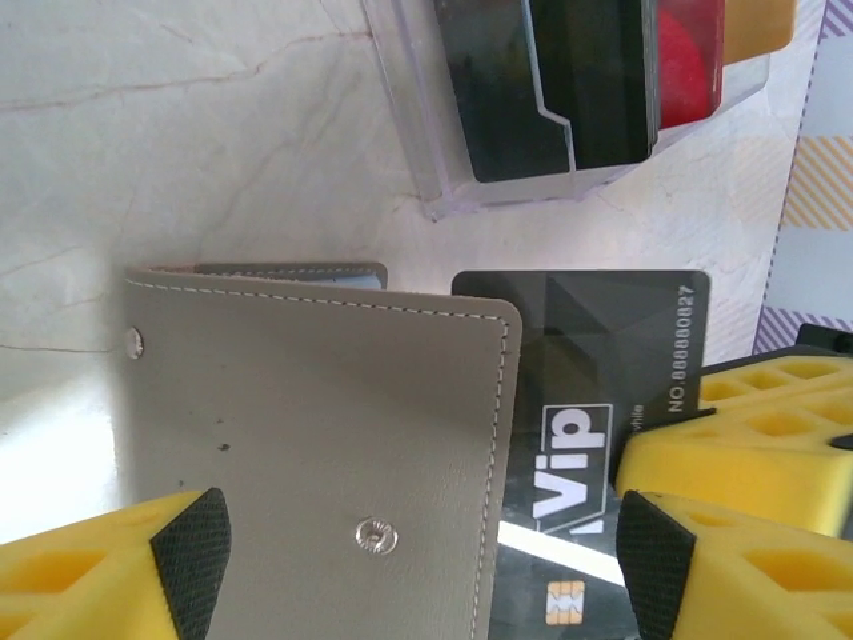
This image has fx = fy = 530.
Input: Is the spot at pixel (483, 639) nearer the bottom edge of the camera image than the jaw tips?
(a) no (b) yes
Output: b
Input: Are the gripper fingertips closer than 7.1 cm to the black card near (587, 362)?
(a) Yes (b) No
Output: a
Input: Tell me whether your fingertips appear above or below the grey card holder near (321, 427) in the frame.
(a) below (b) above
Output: a
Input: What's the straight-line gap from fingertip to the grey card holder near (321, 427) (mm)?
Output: 26 mm.
